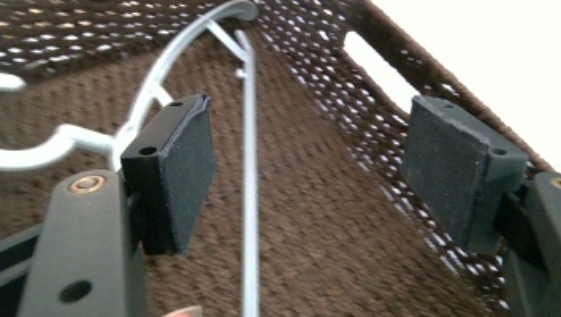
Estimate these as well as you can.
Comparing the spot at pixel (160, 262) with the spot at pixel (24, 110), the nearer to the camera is the spot at pixel (160, 262).
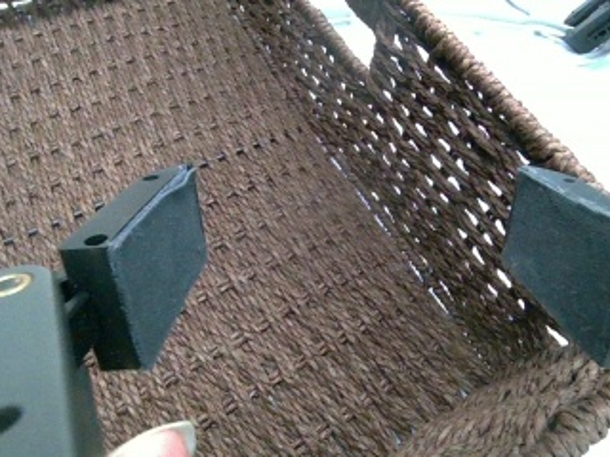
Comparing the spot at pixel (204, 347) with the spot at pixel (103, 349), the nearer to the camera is the spot at pixel (103, 349).
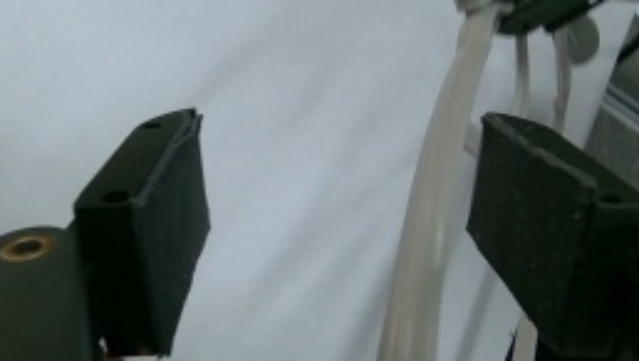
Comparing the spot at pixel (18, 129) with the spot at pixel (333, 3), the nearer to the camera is the spot at pixel (18, 129).
